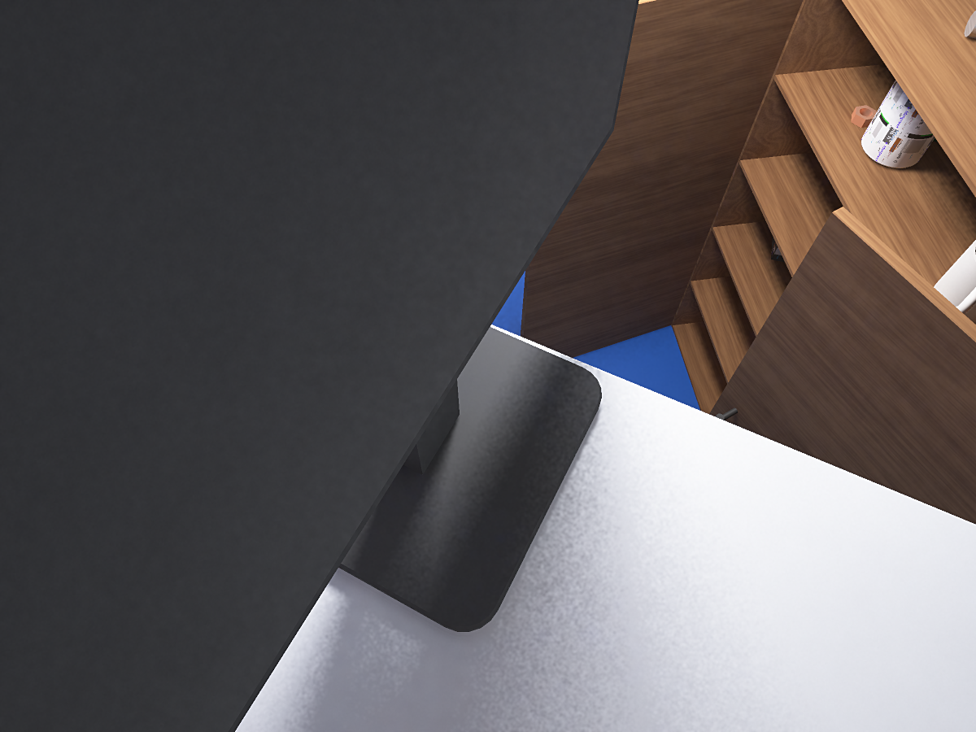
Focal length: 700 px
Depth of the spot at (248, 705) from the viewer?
roughly 34.8cm
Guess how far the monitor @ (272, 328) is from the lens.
roughly 22.5cm
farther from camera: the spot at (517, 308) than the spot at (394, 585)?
yes
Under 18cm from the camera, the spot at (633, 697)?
no
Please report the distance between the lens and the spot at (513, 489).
roughly 50.1cm
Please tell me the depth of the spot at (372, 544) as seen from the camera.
roughly 48.0cm
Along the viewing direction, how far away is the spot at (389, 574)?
roughly 47.0cm
